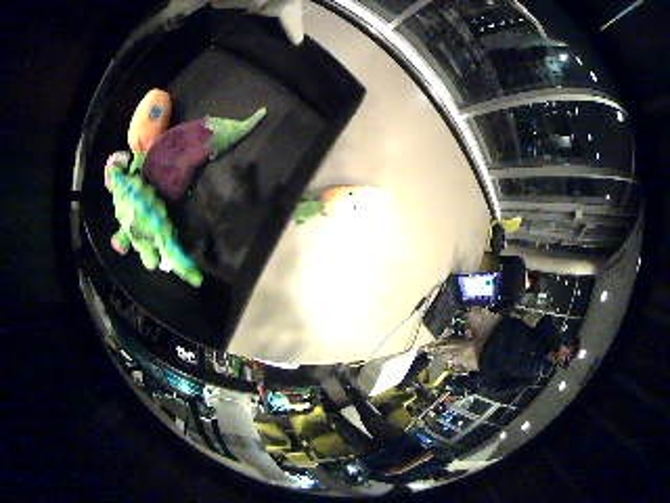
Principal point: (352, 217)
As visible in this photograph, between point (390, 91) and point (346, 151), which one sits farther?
point (390, 91)

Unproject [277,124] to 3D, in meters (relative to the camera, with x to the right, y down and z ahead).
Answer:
(-0.144, -0.157, 0.248)

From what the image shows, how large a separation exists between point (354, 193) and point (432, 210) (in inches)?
13.94

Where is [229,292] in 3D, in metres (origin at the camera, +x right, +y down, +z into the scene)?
(-0.227, 0.149, 0.211)

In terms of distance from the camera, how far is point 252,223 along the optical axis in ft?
0.778

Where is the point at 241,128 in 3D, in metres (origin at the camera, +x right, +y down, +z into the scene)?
(-0.181, -0.129, 0.197)

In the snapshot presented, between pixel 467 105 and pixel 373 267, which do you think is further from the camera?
pixel 467 105

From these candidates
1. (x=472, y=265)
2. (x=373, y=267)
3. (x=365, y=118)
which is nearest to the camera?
(x=365, y=118)

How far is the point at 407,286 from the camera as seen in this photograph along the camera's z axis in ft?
1.541

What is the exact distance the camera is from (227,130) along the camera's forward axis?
0.177 metres

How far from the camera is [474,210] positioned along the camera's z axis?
2.463ft

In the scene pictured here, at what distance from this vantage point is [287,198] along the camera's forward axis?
18.8 centimetres

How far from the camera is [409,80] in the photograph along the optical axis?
434 millimetres

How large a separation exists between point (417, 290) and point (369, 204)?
0.412m

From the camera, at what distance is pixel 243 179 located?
227 millimetres

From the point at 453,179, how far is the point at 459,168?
0.303 feet

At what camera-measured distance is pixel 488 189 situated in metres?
2.015

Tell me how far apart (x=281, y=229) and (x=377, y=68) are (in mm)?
517

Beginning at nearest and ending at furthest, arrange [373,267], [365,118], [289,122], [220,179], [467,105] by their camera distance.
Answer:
[220,179]
[289,122]
[365,118]
[373,267]
[467,105]

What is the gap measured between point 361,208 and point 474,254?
0.935 meters

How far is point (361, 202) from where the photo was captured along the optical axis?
292 mm

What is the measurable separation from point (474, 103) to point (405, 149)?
1.974 meters

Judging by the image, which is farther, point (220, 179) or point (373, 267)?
point (373, 267)
